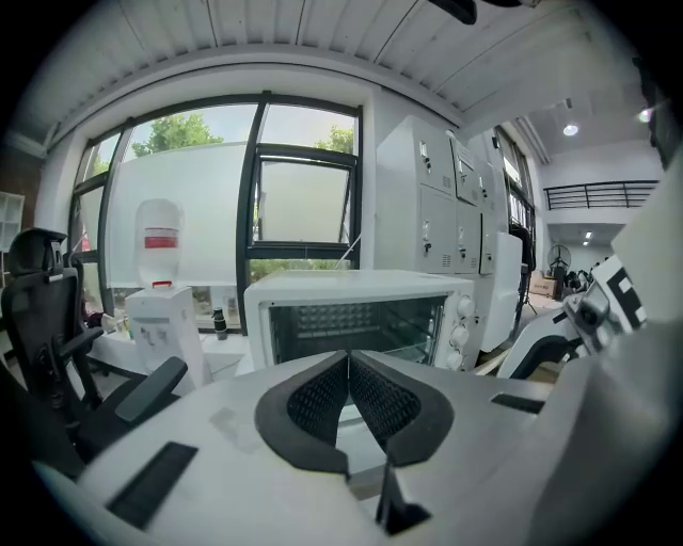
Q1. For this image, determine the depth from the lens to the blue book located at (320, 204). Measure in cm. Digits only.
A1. no blue book in view

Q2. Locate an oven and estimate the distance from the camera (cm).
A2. (363, 315), 50.1 centimetres

